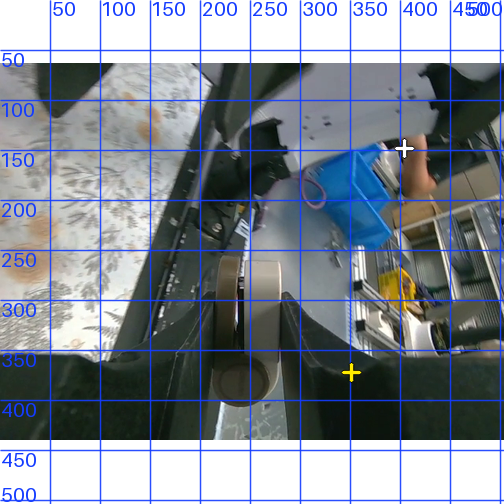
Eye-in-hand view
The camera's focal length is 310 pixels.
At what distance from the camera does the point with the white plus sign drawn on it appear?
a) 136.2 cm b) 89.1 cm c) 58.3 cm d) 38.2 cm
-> a
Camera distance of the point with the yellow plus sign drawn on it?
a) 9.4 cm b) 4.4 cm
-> b
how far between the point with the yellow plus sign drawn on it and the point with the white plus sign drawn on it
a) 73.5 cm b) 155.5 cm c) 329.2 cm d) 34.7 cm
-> b
